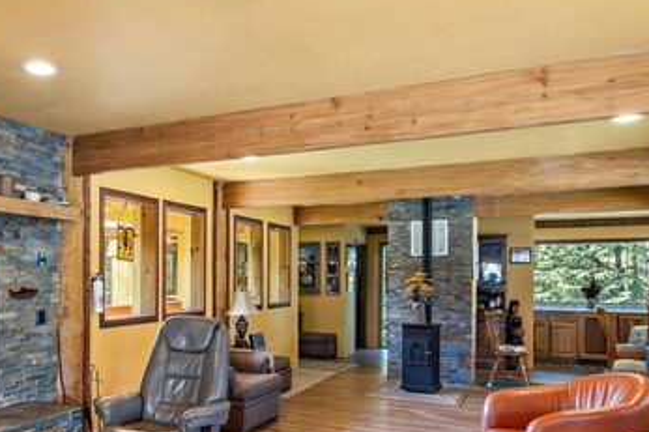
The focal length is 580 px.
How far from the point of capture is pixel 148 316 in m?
5.62

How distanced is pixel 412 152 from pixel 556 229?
5942 millimetres

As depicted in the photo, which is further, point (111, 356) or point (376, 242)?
point (376, 242)

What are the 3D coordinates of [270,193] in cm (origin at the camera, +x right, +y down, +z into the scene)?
(-68, -26, 706)

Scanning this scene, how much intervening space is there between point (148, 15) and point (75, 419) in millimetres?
2795

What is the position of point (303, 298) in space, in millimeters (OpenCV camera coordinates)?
(-399, 1498, 10511)

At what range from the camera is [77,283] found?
443cm

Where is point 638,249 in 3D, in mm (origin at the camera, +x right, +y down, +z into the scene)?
(5061, 635, 10745)

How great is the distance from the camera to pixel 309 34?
2800 millimetres

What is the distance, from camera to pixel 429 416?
20.2 feet

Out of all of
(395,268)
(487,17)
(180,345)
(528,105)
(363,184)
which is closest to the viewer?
(487,17)

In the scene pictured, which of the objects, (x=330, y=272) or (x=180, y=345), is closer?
(x=180, y=345)

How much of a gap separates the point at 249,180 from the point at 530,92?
4124 mm

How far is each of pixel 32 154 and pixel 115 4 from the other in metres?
2.28

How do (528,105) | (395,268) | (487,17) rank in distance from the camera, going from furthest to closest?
(395,268)
(528,105)
(487,17)

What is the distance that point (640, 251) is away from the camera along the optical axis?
10.7m

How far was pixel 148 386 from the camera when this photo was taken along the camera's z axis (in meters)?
3.99

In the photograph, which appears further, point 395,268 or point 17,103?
point 395,268

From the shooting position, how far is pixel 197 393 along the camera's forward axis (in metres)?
3.93

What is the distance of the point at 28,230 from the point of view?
4039mm

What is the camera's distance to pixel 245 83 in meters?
3.43

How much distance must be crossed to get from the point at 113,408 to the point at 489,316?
5912mm

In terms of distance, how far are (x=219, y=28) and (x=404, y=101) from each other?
4.45 feet
